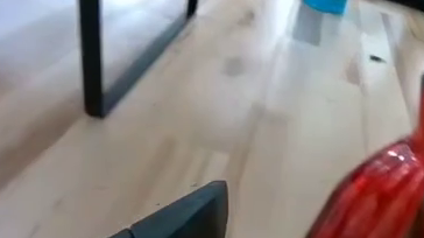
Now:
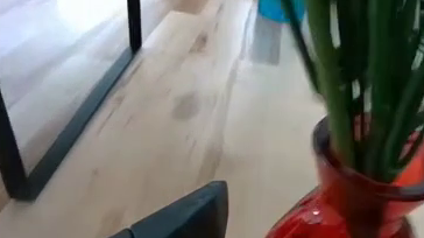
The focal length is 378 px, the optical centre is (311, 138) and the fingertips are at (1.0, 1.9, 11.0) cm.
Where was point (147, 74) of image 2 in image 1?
[200, 35]
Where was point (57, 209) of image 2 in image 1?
[122, 129]
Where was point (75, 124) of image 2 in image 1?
[138, 65]
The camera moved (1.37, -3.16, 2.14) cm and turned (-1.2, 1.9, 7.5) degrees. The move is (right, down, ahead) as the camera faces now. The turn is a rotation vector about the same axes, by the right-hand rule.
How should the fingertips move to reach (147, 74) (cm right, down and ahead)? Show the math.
Match in image 1: (200, 35)
Lens distortion: small
Without the rotation = (200, 35) rotated by (1.2, -1.9, -7.5) degrees = (172, 42)
Disparity in y = 42 - 74 = -32 px
Pixels from centre = 42 - 138 = -96 px
Depth = (focal length * move down - pixels from centre * move ahead) / disparity = (378 * (-3.16) - (-96) * 2.14) / (-32) = (-1194.48 - (-205.44)) / (-32) = -989.04 / (-32) = 30.9 cm
Right of the camera = (x - centre x) * depth / focal length = (147 - 311) * 30.9 / 378 = -13.4 cm
Down from the camera = (y - centre y) * depth / focal length = (74 - 138) * 30.9 / 378 = -5.2 cm
From the fingertips = (right, down, depth) - fingertips = (-13.4, -5.2, 30.9) - (1.0, 1.9, 11.0) = (-14.4, -7.1, 19.9) cm
Between the fingers? no
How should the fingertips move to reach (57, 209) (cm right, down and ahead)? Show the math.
Match in image 1: (122, 129)
Lens distortion: small
Without the rotation = (122, 129) rotated by (1.2, -1.9, -7.5) degrees = (106, 147)
Disparity in y = 147 - 209 = -62 px
Pixels from centre = 147 - 138 = 9 px
Depth = (focal length * move down - pixels from centre * move ahead) / disparity = (378 * (-3.16) - 9 * 2.14) / (-62) = (-1194.48 - 19.26) / (-62) = -1213.74 / (-62) = 19.6 cm
Right of the camera = (x - centre x) * depth / focal length = (57 - 311) * 19.6 / 378 = -13.2 cm
Down from the camera = (y - centre y) * depth / focal length = (209 - 138) * 19.6 / 378 = 3.7 cm
From the fingertips = (right, down, depth) - fingertips = (-13.2, 3.7, 19.6) - (1.0, 1.9, 11.0) = (-14.2, 1.8, 8.6) cm
Between the fingers? no
